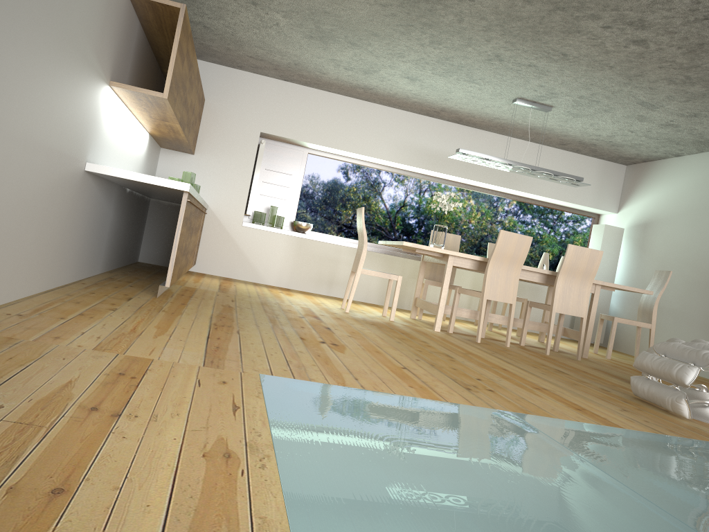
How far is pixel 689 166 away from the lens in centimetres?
714

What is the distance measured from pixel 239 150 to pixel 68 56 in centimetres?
416

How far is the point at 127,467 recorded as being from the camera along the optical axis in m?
1.32

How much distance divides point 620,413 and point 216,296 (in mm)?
3167

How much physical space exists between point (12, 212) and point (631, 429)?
3.00 metres

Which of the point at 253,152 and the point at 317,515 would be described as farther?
the point at 253,152

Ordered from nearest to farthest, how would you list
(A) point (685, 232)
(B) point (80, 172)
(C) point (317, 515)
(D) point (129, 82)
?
1. (C) point (317, 515)
2. (B) point (80, 172)
3. (D) point (129, 82)
4. (A) point (685, 232)

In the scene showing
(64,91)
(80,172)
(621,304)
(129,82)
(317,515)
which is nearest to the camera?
(317,515)

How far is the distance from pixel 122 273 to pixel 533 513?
181 inches

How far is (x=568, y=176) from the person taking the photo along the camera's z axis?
253 inches

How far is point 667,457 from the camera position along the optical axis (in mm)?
2399

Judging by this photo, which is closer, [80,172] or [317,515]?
[317,515]

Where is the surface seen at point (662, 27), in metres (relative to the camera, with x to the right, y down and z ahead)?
(2.08, -1.48, 4.13)

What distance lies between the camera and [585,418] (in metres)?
2.87

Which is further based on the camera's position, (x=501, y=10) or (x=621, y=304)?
(x=621, y=304)

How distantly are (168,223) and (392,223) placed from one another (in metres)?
2.85

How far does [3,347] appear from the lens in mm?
2112

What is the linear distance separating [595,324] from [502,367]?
427 centimetres

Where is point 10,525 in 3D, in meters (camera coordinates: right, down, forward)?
(-0.56, 0.45, 1.00)

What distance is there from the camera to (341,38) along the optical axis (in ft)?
18.2

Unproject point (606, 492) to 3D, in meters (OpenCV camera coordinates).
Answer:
(0.74, 0.72, 1.80)

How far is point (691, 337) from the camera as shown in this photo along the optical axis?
6.61 metres

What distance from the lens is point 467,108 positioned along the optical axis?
7.03m
